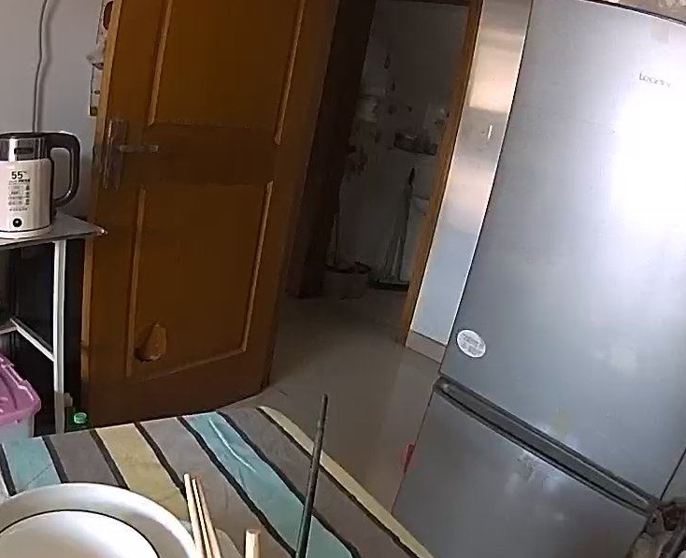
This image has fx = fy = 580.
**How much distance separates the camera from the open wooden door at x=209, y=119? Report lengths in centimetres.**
I'd say 159.4 centimetres.

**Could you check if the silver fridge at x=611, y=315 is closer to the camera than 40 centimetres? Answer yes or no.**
no

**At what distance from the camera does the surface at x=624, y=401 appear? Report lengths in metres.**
0.869 metres.

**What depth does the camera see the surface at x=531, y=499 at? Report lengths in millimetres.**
Looks like 967 millimetres.

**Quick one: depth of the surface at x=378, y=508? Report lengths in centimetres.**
53.3 centimetres or so.

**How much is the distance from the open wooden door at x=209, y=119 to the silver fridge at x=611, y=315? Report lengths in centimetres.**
approx 118.9 centimetres

